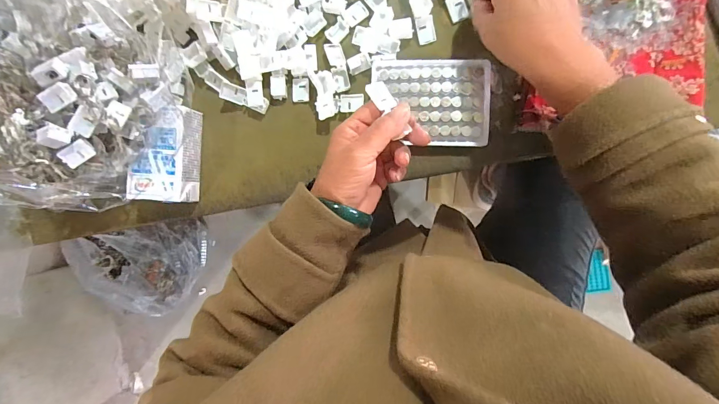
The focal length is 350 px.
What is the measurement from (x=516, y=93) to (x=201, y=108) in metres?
0.364

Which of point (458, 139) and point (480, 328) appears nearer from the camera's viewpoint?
point (480, 328)

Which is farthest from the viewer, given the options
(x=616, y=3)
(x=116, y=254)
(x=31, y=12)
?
(x=116, y=254)

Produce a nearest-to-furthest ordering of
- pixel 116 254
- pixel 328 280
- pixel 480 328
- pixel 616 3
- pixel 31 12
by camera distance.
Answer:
pixel 480 328
pixel 328 280
pixel 616 3
pixel 31 12
pixel 116 254

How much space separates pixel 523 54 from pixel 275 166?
28.2cm

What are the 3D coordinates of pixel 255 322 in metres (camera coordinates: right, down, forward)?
(-0.090, 0.106, 0.305)

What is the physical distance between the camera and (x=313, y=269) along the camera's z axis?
0.304m

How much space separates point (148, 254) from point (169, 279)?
120 millimetres

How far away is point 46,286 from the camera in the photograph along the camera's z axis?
953 mm

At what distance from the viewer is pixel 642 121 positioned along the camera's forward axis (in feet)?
0.807

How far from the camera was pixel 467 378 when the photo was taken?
21.0cm

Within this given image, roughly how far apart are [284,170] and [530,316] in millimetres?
299

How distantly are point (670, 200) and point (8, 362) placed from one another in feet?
4.172

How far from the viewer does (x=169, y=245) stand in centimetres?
102.9

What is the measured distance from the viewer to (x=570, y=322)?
8.20 inches

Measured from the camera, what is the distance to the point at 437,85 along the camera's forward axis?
1.261ft

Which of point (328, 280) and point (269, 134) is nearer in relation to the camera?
point (328, 280)

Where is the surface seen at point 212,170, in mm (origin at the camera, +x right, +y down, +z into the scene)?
(-180, -38, 427)

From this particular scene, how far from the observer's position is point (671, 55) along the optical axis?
0.357 m

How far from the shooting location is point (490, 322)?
9.03 inches

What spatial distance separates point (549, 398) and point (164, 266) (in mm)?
1068

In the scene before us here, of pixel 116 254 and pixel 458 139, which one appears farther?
pixel 116 254

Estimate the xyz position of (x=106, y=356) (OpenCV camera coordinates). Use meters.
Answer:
(-0.822, 0.501, 1.131)
